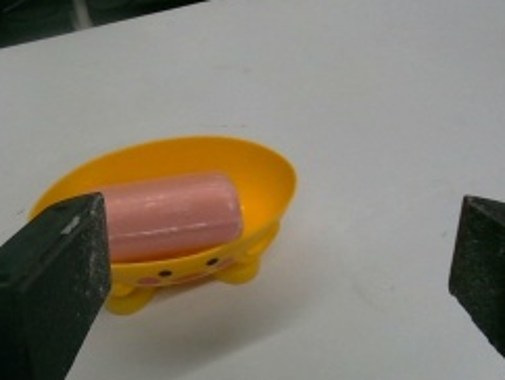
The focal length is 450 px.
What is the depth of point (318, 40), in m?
0.412
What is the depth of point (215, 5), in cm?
44.8
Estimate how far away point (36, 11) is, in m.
1.546
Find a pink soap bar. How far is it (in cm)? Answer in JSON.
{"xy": [172, 214], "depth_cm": 18.9}
